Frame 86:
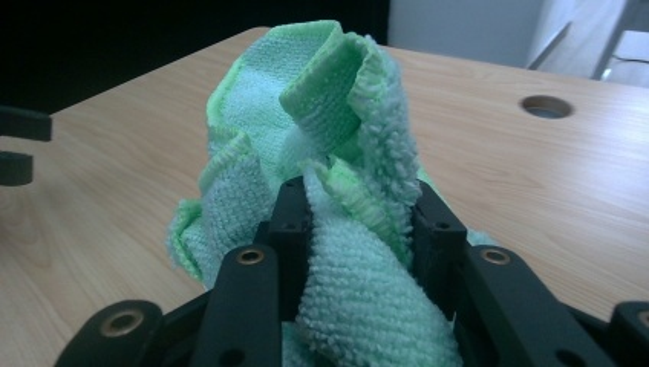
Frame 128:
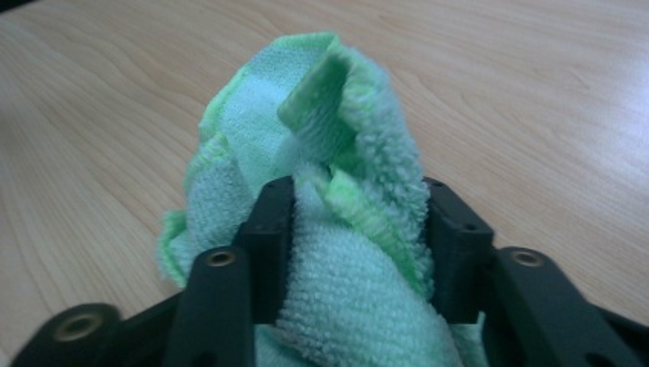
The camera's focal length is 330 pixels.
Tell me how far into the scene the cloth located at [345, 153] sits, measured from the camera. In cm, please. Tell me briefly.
Roughly 10.9 cm from the viewpoint.

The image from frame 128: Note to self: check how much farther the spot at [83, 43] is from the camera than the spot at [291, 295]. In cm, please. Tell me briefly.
About 20.6 cm.

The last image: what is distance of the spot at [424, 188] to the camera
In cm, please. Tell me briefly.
It's about 9.1 cm away.

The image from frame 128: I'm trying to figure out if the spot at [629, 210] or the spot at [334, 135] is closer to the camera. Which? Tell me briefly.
The spot at [334, 135] is in front.

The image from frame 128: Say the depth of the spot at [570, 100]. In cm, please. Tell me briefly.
I'd estimate 19.4 cm.

